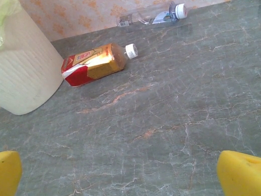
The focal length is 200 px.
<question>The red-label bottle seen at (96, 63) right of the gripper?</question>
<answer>No</answer>
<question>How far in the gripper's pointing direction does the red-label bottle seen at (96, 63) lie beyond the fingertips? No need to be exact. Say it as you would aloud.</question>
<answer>Thirty-four centimetres</answer>
